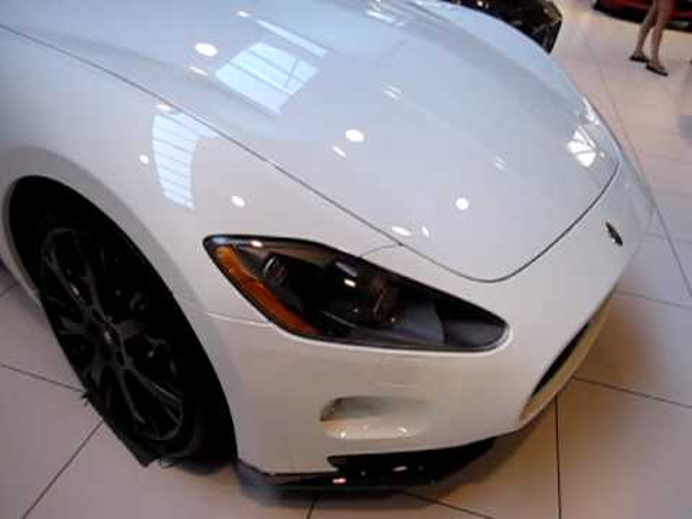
Which is the closer of the two, the headlight lens near (349, 297) or the wheel spoke near (88, 268)?

The headlight lens

